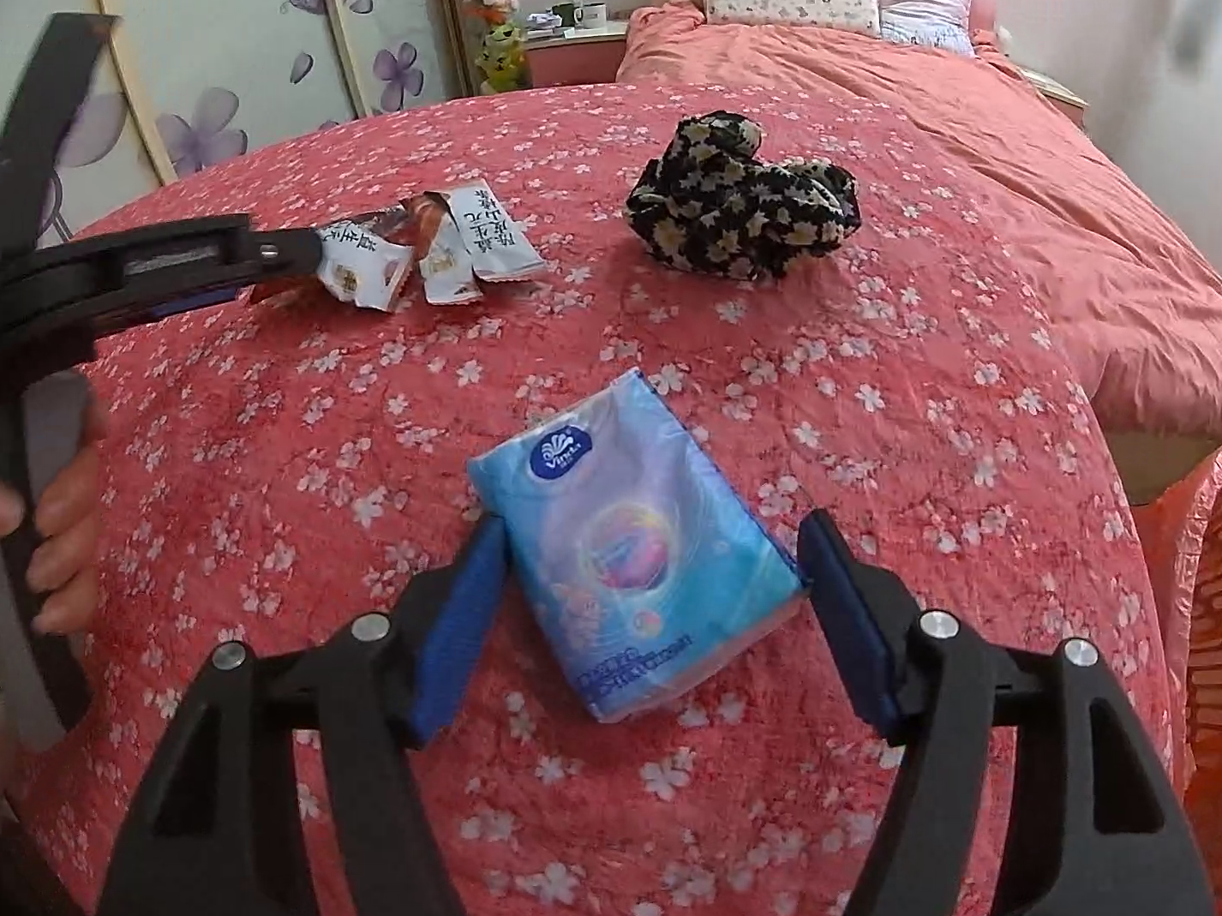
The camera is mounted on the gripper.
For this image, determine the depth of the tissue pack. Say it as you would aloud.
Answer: one hundred five millimetres
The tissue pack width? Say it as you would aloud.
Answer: fifty-one millimetres
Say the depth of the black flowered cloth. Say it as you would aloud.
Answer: one hundred sixty-five millimetres
